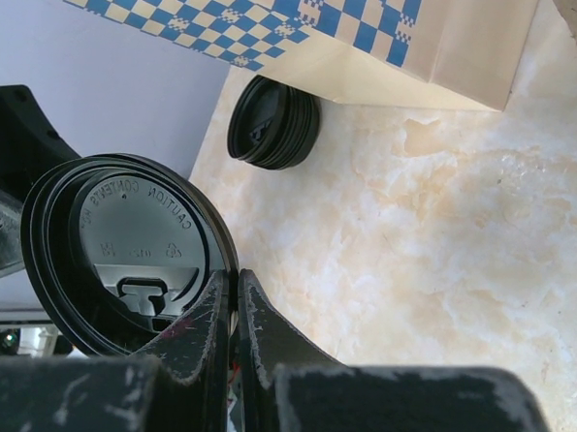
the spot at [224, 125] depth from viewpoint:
56 centimeters.
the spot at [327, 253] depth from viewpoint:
39 centimeters.
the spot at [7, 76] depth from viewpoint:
48 centimeters.
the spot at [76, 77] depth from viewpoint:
53 centimeters.
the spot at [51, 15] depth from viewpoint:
48 centimeters.
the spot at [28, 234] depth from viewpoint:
16 centimeters.
